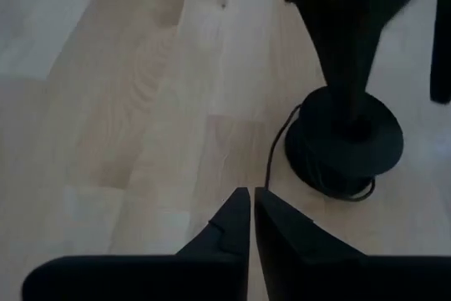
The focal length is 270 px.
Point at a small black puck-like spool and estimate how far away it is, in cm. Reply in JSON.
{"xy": [337, 157], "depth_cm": 16.2}
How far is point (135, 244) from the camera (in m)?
0.160
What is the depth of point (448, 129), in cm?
22.0
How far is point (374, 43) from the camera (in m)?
0.131
